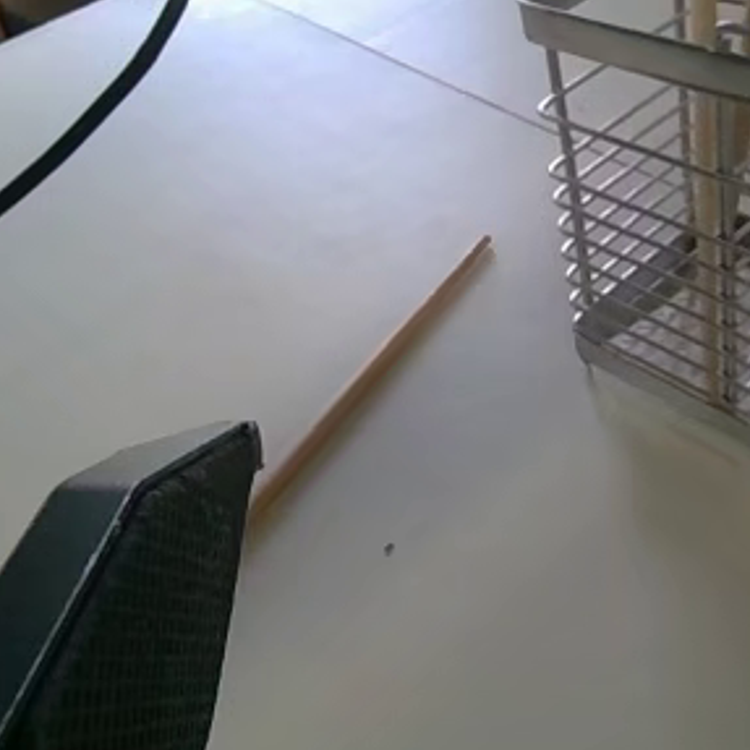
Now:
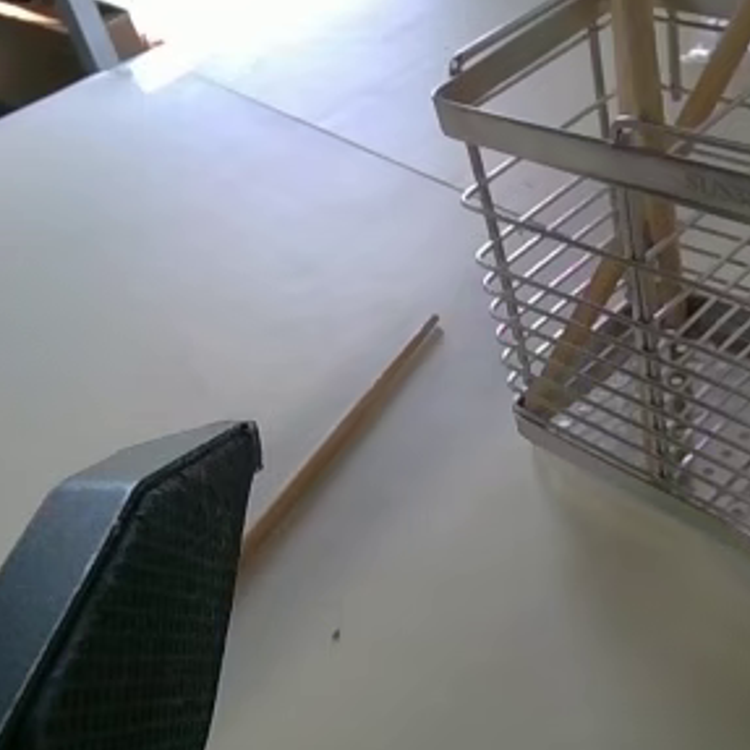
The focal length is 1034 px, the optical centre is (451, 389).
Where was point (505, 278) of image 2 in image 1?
[575, 192]
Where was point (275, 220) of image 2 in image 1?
[320, 138]
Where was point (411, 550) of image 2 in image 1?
[466, 466]
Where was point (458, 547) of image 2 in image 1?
[514, 465]
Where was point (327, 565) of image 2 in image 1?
[381, 479]
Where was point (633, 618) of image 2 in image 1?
[692, 539]
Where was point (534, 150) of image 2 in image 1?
[624, 56]
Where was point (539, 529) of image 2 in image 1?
[596, 450]
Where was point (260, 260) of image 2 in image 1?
[305, 177]
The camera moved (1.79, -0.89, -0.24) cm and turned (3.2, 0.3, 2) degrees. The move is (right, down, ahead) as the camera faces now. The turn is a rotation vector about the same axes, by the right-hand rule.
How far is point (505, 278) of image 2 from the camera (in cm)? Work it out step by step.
In image 1: (575, 192)
Lens distortion: small
With the camera's turn undone = (575, 192) rotated by (-3.2, -0.3, -2) degrees = (563, 247)
Disparity in x = 563 - 505 = 58 px
Pixels from centre = 563 - 451 = 112 px
Depth = (focal length · move right - pixels from centre · move ahead) / disparity = (1034 · 1.79 - 112 · (-0.24)) / 58 = (1850.86 - (-26.88)) / 58 = 1877.74 / 58 = 32.4 cm
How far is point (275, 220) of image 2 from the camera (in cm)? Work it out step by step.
In image 1: (320, 138)
Lens distortion: small
With the camera's turn undone = (320, 138) rotated by (-3.2, -0.3, -2) degrees = (308, 203)
Disparity in x = 308 - 275 = 33 px
Pixels from centre = 308 - 451 = -143 px
Depth = (focal length · move right - pixels from centre · move ahead) / disparity = (1034 · 1.79 - (-143) · (-0.24)) / 33 = (1850.86 - 34.32) / 33 = 1816.54 / 33 = 55.0 cm
